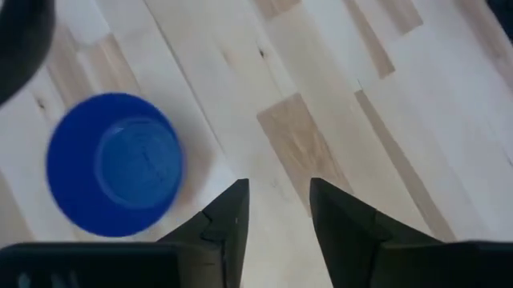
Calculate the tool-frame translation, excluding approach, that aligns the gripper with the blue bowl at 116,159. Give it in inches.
Move the gripper 6.1 in to the left and 1.9 in down.
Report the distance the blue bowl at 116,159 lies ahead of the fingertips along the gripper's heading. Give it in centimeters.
Something like 14.6 cm.
